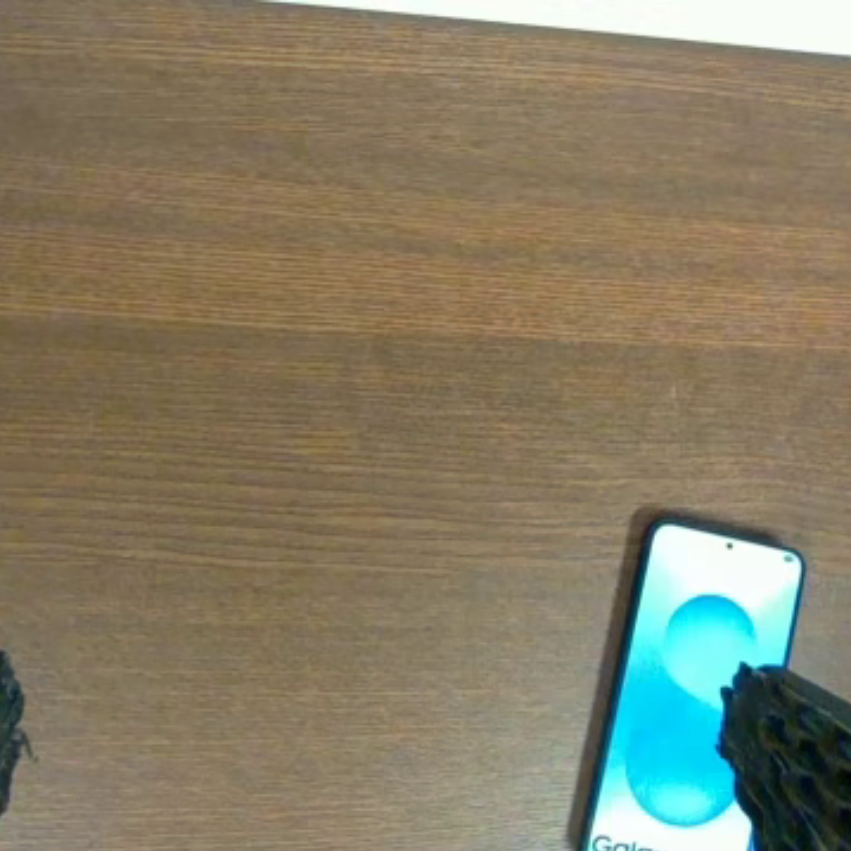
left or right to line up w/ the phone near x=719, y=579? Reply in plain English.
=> In this image, the phone near x=719, y=579 sits on the gripper's right.
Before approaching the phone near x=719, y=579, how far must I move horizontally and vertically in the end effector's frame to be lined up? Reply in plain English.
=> In the end effector's frame, pointing the fingers straight at the phone near x=719, y=579 calls for a shift of 15.1 centimeters to the right and 14.2 centimeters down.
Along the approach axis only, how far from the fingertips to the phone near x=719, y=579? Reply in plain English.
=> The remaining forward travel before the fingers are even with the phone near x=719, y=579 is 21.1 centimeters.
